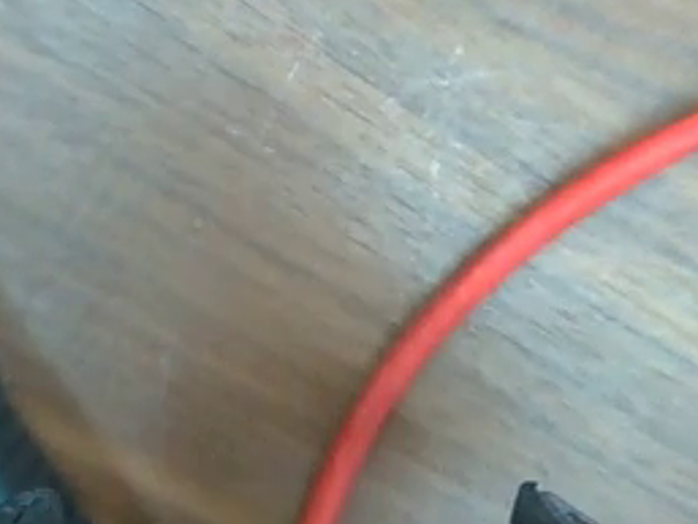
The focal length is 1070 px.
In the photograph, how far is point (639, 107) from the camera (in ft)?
0.610

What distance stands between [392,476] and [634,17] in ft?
0.287

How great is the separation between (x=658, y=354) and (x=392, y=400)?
48mm

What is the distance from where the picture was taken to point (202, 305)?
0.183 m

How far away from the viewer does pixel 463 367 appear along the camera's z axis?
18.8 centimetres

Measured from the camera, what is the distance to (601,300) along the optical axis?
188mm

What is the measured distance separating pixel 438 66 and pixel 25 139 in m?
0.070

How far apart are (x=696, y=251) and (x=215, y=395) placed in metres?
0.087

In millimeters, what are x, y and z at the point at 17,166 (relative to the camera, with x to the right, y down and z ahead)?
(-56, -16, 179)

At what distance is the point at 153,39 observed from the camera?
17.9cm

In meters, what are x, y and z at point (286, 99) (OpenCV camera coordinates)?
(-0.011, -0.027, 0.182)

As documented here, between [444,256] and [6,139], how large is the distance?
7.6cm

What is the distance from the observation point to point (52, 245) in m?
0.181

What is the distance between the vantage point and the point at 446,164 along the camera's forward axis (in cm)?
18.4

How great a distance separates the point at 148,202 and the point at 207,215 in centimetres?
1.0

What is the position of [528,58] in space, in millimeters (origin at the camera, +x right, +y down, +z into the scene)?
(29, -33, 184)

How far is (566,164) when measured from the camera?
0.609 ft

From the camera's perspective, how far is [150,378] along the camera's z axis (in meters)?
0.184
